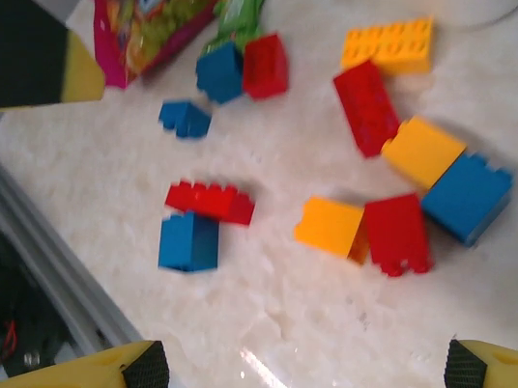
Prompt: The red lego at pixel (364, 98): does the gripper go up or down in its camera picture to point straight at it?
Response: To aim directly at the red lego at pixel (364, 98), the end effector must shift, in its own camera frame, up.

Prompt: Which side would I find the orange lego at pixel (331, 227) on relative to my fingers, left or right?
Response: The side of the gripper that the orange lego at pixel (331, 227) is on is the right.

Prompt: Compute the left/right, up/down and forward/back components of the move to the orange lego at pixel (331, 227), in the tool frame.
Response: Using the gripper's own axes, the move from the fingertips to the orange lego at pixel (331, 227) is 1.6 centimeters right, 3.5 centimeters down and 13.9 centimeters forward.

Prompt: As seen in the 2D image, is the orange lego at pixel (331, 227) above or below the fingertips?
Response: The orange lego at pixel (331, 227) appears above the fingertips in the 2D image.

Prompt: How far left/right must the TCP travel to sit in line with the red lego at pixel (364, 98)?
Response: In the left-right direction, the red lego at pixel (364, 98) is displaced from the claw by 4.1 centimeters right.

